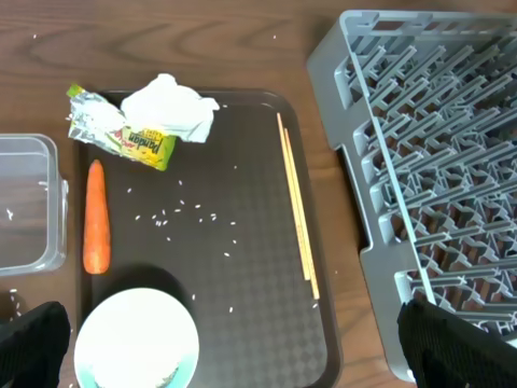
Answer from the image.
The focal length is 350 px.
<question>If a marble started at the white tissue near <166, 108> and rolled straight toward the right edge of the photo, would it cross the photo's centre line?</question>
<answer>yes</answer>
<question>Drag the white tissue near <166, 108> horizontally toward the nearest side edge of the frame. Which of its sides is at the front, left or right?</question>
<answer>left</answer>
